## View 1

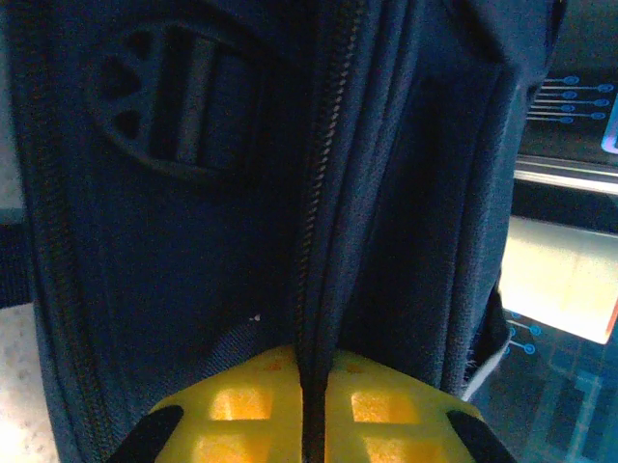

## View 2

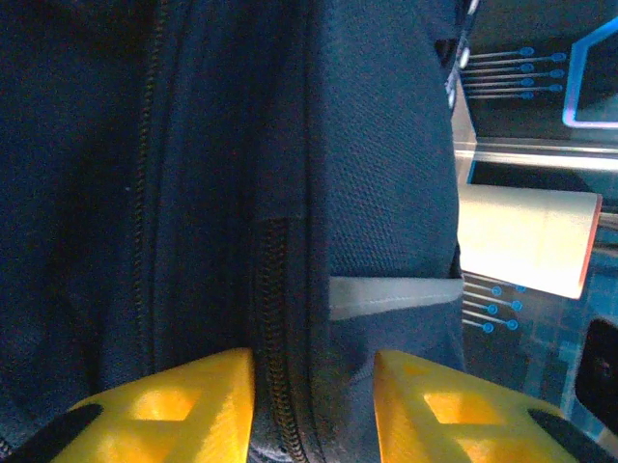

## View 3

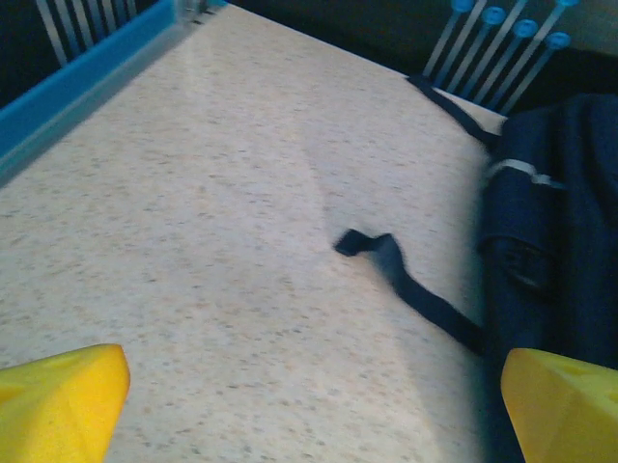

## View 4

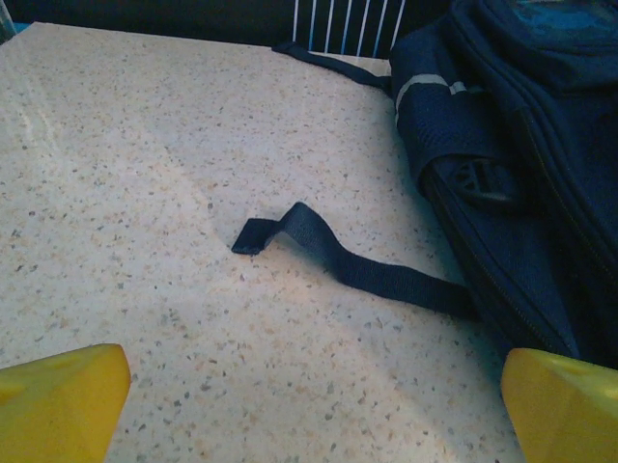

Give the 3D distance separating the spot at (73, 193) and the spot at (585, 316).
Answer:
It comes to 273 mm.
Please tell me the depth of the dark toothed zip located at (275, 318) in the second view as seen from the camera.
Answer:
About 81 mm from the camera.
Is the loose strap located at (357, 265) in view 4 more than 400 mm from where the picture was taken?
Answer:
no
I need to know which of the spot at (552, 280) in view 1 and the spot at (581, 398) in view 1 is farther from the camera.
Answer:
Probably the spot at (581, 398) in view 1.
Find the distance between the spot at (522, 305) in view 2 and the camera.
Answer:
The spot at (522, 305) in view 2 sits about 709 mm away.
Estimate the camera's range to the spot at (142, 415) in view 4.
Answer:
Somewhere near 149 mm.
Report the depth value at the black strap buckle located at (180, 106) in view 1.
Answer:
The black strap buckle located at (180, 106) in view 1 sits about 91 mm away.
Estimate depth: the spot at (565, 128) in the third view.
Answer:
The depth is 324 mm.
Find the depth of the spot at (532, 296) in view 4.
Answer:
Somewhere near 155 mm.
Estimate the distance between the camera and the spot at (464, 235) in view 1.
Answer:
Close to 89 mm.
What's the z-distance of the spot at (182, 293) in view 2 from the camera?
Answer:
The spot at (182, 293) in view 2 sits about 90 mm away.
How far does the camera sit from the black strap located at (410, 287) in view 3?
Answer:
It's roughly 290 mm from the lens.
